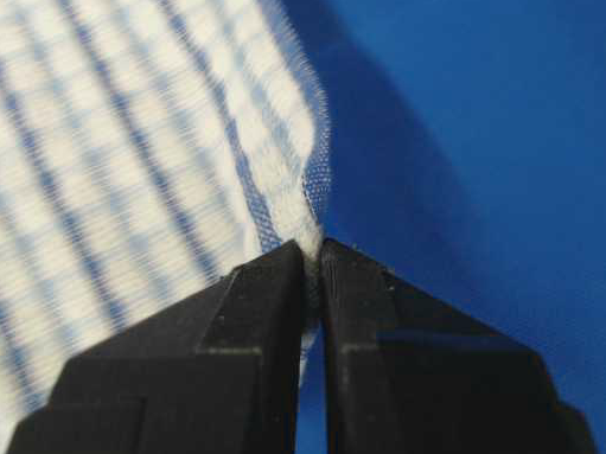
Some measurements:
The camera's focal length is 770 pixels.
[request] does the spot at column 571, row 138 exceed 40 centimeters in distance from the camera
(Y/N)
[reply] N
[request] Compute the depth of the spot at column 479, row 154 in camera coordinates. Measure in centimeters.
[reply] 20.6 centimeters
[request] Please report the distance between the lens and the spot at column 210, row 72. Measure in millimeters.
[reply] 206 millimeters
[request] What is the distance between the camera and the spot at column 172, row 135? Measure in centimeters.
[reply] 20.3 centimeters
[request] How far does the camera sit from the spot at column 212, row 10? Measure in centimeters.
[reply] 21.1 centimeters
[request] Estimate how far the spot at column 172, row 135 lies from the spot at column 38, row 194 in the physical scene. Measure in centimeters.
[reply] 3.8 centimeters
